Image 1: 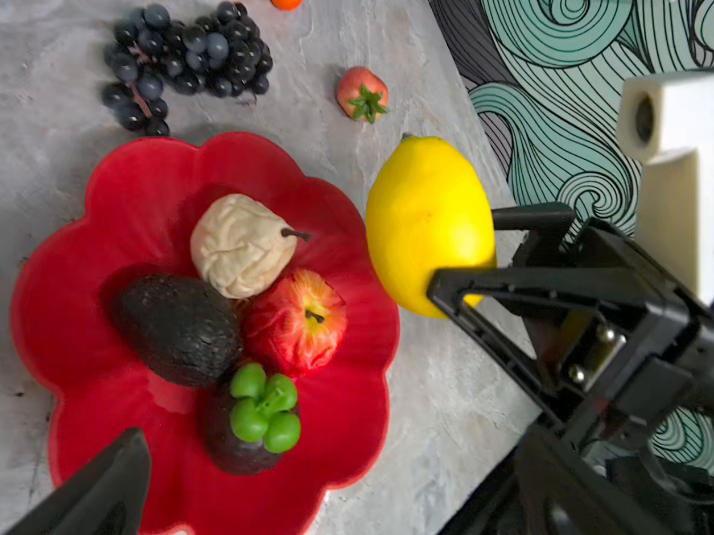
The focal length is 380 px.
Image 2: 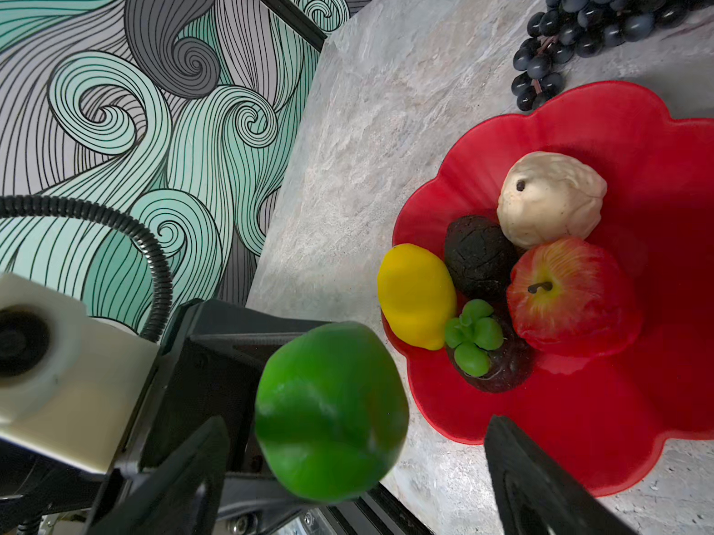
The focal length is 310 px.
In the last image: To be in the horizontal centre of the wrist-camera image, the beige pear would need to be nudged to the left.
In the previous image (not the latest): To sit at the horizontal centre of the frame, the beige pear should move right.
